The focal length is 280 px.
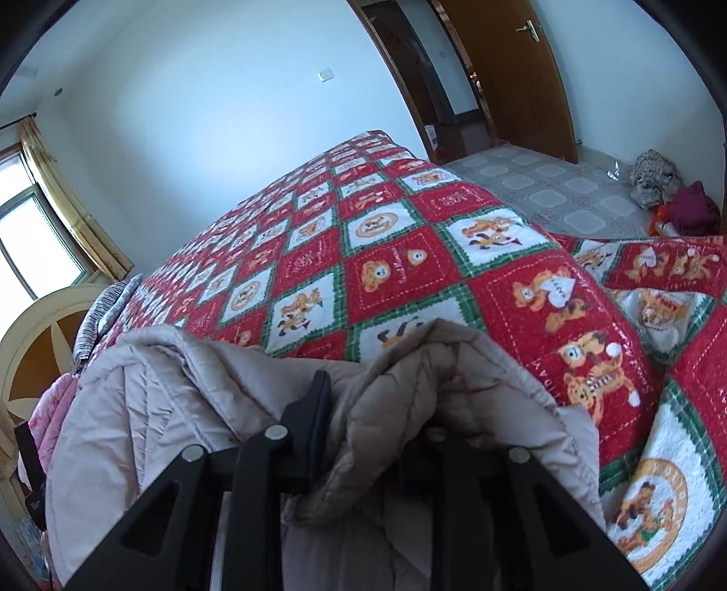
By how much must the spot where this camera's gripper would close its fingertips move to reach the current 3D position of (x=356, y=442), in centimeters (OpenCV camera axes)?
(-0.1, 0.4, -5.1)

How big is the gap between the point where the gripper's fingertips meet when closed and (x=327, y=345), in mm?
83

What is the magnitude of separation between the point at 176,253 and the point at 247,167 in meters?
0.94

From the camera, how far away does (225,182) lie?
1768 millimetres

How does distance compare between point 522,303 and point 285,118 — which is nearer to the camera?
point 522,303

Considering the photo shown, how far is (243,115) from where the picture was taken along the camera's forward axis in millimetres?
1502

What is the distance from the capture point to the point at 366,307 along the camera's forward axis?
0.722 ft

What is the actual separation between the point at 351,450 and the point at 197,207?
7.550ft

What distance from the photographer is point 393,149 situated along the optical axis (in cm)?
57.9

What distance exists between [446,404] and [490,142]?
2.72 m

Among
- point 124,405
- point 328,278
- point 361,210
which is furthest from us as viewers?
point 361,210

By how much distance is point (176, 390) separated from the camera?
12.9 centimetres

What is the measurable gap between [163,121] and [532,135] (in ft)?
9.21

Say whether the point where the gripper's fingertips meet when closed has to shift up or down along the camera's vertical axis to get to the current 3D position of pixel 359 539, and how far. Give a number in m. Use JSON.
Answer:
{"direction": "down", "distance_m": 0.058}

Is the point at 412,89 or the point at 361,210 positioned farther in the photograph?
the point at 412,89

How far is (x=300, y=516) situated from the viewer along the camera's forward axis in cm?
7.3

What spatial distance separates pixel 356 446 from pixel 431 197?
0.30m

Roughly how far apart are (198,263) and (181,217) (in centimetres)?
166.4

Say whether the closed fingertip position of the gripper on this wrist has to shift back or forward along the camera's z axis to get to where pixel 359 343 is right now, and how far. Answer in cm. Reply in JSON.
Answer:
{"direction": "forward", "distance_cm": 6.7}

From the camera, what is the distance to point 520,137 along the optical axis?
1.65m

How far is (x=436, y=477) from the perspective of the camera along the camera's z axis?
2.55 inches

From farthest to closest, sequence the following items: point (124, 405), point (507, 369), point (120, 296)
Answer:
point (120, 296), point (124, 405), point (507, 369)

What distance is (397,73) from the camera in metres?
1.45

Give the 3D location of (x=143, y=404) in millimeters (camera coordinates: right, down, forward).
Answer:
(-150, 68, 147)

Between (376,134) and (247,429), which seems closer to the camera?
(247,429)

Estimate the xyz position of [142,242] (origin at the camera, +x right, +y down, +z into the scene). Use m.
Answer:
(-1.854, -0.586, 1.859)

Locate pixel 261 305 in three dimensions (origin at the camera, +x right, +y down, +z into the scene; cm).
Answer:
(-10.6, -0.4, 30.7)
